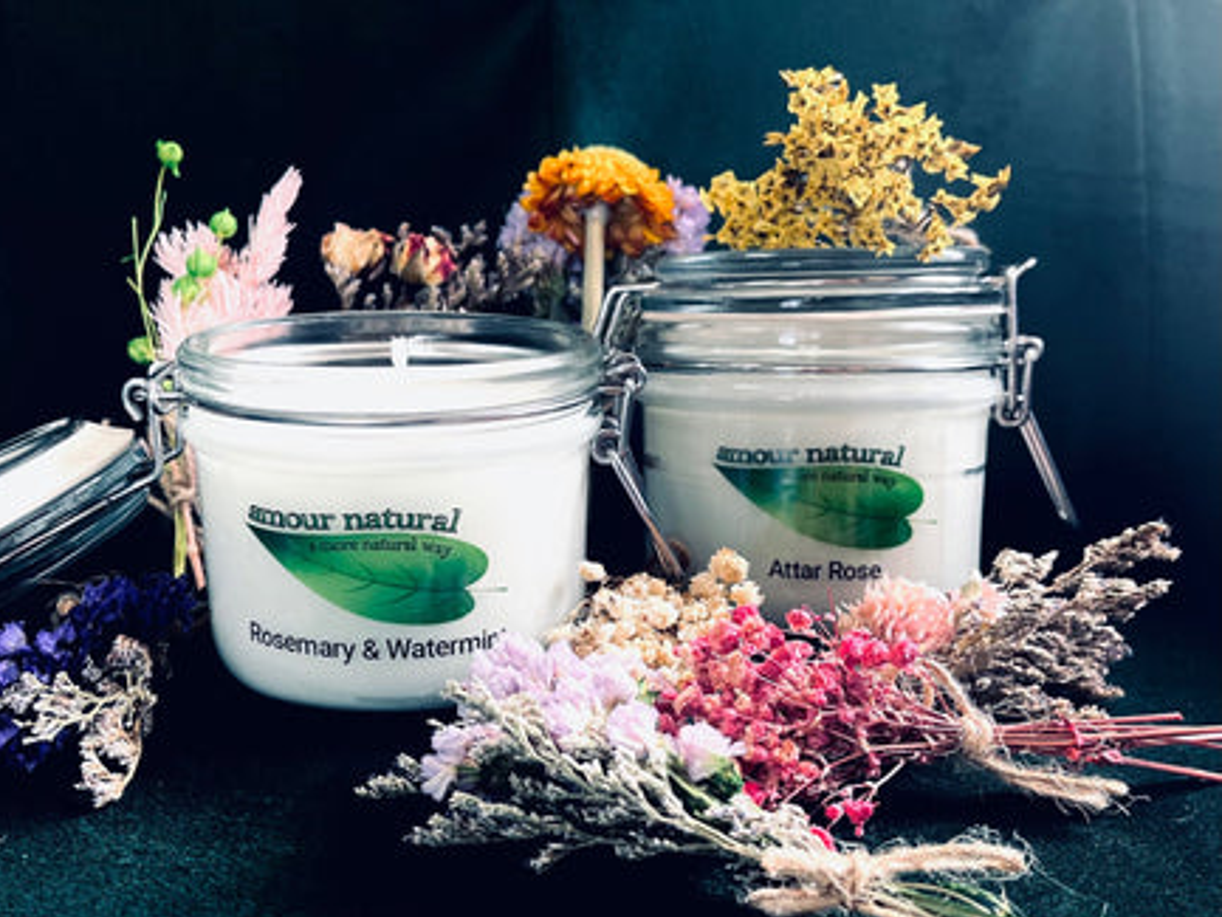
Input: Estimate the real-world distance between the glass jar candle at column 831, row 413 and the point at column 1037, row 77.
Output: Roughly 16.8 cm.
Input: Estimate the real-world distance between the point at column 938, row 105 and the point at column 1127, row 466.
Output: Roughly 12.6 cm.
Input: Please compare the glass jar candle at column 831, row 413 and the point at column 938, row 105 and say which is nearer to the camera.
Output: It looks like the glass jar candle at column 831, row 413 is nearer.
